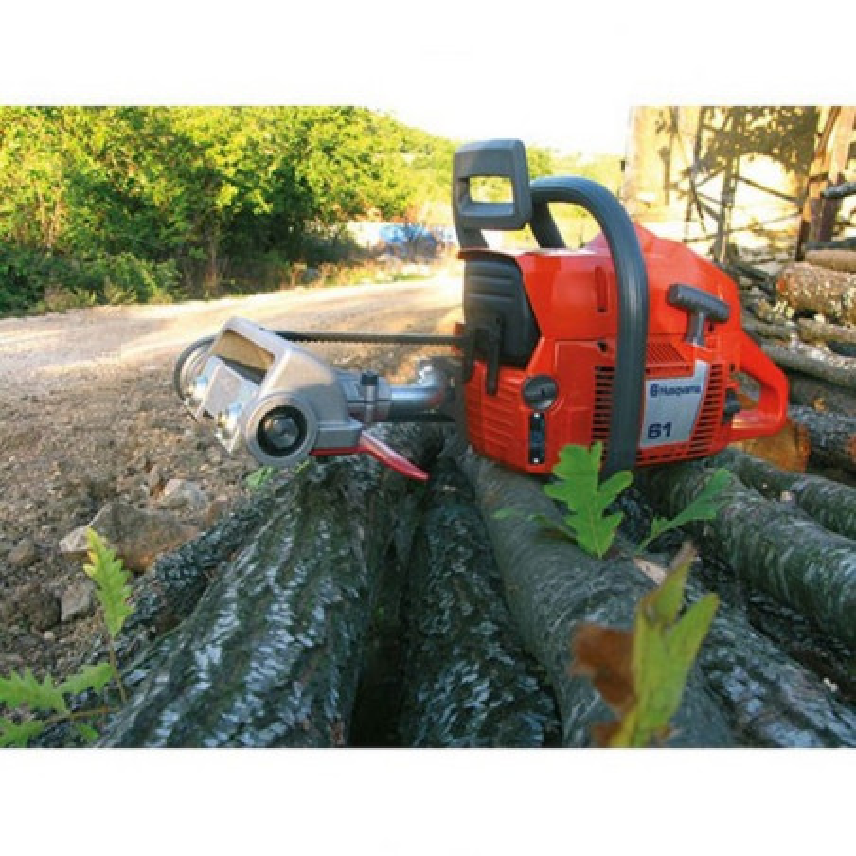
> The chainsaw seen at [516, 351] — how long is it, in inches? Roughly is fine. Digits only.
27
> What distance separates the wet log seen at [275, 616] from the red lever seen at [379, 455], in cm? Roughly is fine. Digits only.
26
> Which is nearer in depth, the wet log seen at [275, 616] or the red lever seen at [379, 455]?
wet log
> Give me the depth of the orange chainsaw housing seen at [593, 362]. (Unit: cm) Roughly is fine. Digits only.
146
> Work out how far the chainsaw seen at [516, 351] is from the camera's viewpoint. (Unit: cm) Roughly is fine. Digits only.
146
